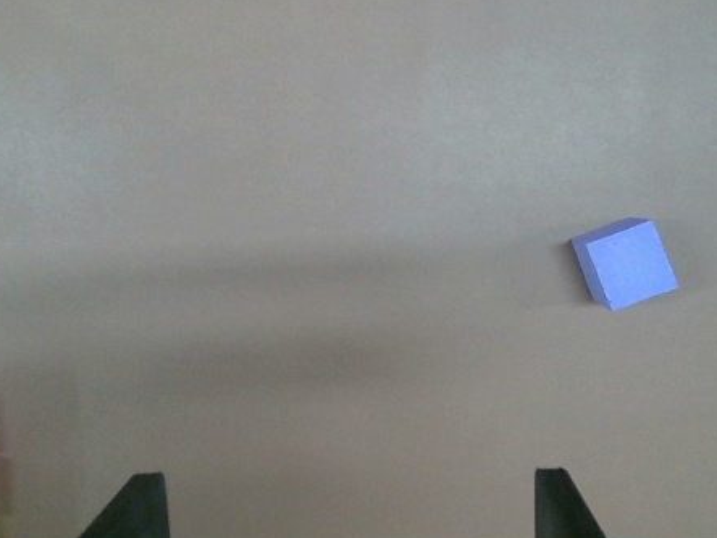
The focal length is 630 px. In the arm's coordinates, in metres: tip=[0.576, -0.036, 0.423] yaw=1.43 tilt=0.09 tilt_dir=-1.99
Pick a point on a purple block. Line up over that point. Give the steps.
Purple block: pixel (625, 265)
Where the gripper would land: (416, 272)
Offset right in the image ≈ 0.175 m
Offset up in the image ≈ 0.013 m
Image right, in the arm's axes = (cos(yaw), sin(yaw)) = (cos(1.43), sin(1.43)) = (0.140, 0.990)
Image up, in the arm's axes = (-sin(yaw), cos(yaw)) = (-0.990, 0.140)
Move = offset right * image right + offset up * image up = 0.175 * (0.140, 0.990) + 0.013 * (-0.990, 0.140) = (0.012, 0.175) m
Goal = tip + move = (0.576, -0.036) + (0.012, 0.175) = (0.588, 0.139) m
Length of the move = sqrt(0.012^2 + 0.175^2) = 0.175 m
Lined up already (within 0.02 m)? 0.175 >= 0.02, so no
